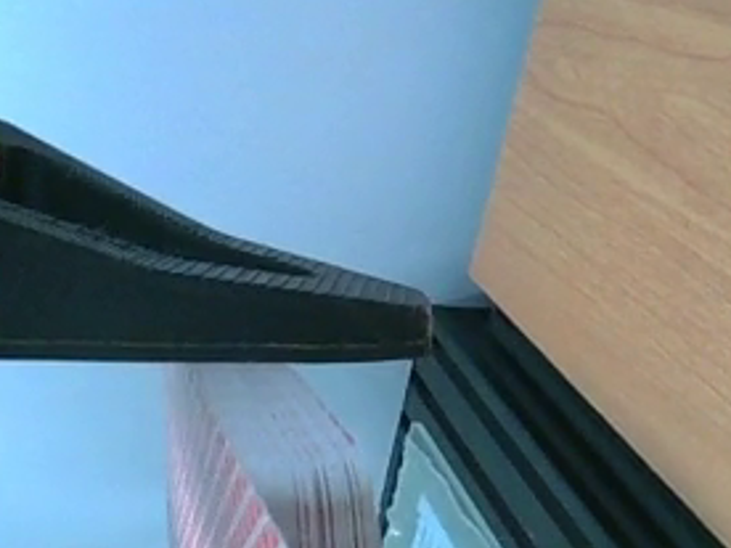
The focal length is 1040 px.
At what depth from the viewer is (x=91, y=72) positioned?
0.497 metres

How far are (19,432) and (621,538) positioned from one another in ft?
1.083

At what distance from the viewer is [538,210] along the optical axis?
1.544ft

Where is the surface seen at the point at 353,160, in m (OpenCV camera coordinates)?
(-0.006, -0.057, 0.550)

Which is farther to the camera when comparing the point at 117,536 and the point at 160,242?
the point at 117,536

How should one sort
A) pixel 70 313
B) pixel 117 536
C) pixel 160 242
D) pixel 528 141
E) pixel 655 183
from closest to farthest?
pixel 70 313
pixel 160 242
pixel 655 183
pixel 528 141
pixel 117 536

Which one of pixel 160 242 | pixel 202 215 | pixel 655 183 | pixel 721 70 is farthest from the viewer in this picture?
pixel 202 215

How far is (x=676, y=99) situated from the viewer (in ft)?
1.255

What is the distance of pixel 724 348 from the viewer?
34.6 centimetres

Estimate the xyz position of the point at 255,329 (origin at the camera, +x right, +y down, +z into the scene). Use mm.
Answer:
(-12, 6, 116)

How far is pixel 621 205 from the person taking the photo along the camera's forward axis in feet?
1.347

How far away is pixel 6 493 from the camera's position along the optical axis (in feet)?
1.874

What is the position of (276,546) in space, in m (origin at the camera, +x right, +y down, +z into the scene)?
(-0.008, 0.023, 0.086)

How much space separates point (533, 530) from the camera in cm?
45.8

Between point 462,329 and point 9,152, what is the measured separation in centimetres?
43.6

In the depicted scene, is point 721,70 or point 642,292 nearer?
point 721,70

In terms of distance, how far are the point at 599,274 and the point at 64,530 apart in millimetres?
353

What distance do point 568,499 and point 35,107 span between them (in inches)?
11.93

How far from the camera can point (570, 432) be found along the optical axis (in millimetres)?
463

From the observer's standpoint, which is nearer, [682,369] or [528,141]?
[682,369]

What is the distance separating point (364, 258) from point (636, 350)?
0.702ft

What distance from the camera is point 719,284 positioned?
1.154 feet

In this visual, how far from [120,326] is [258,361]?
1.6cm
